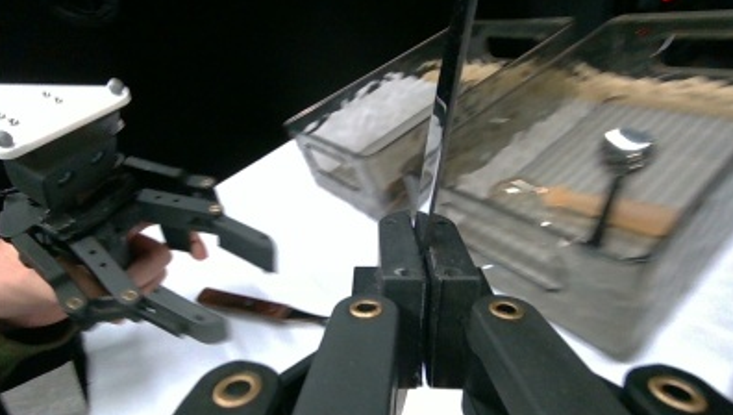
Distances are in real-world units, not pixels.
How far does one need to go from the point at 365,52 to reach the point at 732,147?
111.9 cm

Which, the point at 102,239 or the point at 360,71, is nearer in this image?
the point at 102,239

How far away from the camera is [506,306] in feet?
0.230

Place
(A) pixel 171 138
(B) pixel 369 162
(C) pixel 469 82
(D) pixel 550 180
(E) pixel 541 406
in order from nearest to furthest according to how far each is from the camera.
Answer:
(E) pixel 541 406 < (B) pixel 369 162 < (D) pixel 550 180 < (C) pixel 469 82 < (A) pixel 171 138

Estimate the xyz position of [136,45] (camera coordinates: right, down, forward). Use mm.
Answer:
(-545, -384, 960)

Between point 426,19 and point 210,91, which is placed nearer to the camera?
point 210,91

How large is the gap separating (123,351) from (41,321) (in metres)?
0.089

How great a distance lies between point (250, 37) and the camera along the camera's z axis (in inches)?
42.53

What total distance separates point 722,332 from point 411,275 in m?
0.211

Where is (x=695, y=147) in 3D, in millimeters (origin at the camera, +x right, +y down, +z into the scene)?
(248, -45, 299)

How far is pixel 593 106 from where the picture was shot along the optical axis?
378mm

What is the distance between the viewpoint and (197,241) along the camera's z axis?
0.281 meters

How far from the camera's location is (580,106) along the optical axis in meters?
0.366

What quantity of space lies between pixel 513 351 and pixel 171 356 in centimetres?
32.4

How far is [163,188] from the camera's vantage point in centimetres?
24.7

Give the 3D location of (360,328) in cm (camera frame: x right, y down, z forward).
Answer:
(-0.1, 1.9, 6.4)

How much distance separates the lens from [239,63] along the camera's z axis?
3.549 ft

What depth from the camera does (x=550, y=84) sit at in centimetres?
33.1

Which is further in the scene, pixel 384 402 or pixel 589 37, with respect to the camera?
pixel 589 37

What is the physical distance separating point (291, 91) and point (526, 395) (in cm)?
121.3

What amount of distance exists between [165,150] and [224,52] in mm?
298

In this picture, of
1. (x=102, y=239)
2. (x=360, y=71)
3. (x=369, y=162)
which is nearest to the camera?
(x=102, y=239)

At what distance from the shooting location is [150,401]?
28.6cm
